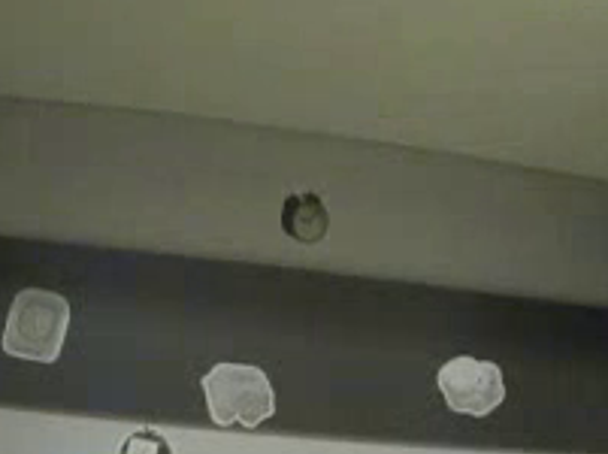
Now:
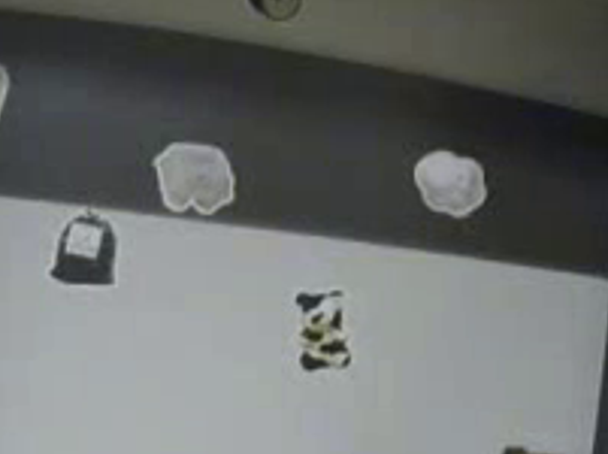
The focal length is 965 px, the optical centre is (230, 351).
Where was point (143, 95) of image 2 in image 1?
[190, 318]
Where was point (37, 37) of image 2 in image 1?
[94, 269]
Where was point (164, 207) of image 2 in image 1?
[212, 422]
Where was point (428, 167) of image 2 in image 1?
[449, 372]
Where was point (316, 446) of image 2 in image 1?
out of view
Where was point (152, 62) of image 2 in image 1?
[197, 287]
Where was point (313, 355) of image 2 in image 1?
out of view
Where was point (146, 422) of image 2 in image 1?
out of view
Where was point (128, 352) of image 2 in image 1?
out of view
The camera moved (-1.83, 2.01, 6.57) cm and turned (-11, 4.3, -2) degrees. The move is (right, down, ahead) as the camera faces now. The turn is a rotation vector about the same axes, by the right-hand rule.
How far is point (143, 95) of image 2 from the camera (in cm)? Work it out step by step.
Match in image 1: (190, 318)
Lens distortion: too large to triangulate
Estimated depth: about 51.9 cm
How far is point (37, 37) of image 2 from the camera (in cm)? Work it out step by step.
Match in image 1: (94, 269)
Lens distortion: too large to triangulate
Estimated depth: about 50.3 cm
